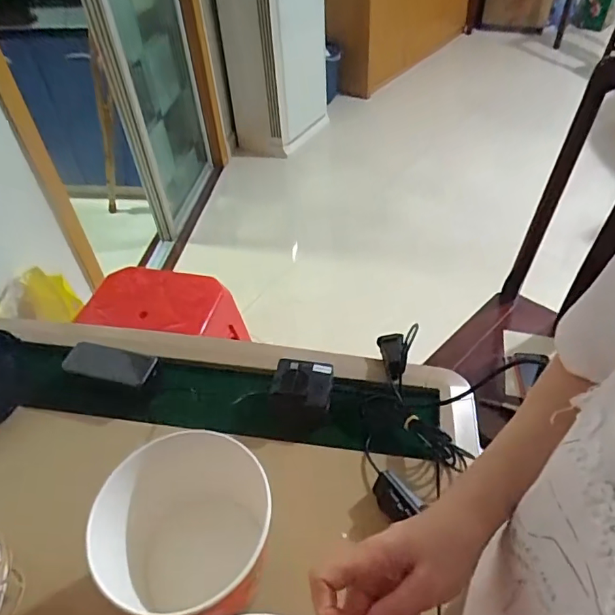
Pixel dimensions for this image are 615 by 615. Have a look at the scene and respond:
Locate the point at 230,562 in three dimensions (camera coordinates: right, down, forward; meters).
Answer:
(-0.086, 0.286, 0.561)

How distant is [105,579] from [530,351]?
102.1cm

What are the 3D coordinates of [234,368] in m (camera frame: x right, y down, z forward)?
(-0.108, 0.090, 0.737)

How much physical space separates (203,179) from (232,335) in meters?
1.733

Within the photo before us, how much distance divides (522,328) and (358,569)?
101.7 cm

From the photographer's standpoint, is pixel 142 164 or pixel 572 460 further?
pixel 142 164

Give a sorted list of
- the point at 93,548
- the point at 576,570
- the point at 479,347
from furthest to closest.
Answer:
the point at 479,347
the point at 93,548
the point at 576,570

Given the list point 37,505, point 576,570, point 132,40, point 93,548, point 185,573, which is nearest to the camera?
point 576,570

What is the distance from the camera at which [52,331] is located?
80.6 cm

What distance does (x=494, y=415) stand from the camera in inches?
40.53

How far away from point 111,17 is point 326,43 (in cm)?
112.5

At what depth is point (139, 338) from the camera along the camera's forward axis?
0.790 metres

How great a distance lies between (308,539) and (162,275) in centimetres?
74.0

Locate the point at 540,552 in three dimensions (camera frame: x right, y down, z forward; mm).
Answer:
(138, 145, 296)

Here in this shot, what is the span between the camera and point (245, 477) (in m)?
0.604

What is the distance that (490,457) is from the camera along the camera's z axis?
1.229 ft

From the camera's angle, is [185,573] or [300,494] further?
[300,494]

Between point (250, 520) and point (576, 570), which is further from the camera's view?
point (250, 520)

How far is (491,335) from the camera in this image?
1.180m

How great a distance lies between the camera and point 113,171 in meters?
2.557

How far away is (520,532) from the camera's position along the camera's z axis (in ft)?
1.060

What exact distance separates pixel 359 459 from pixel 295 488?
8.7 centimetres

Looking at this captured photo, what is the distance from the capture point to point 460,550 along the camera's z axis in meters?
0.321
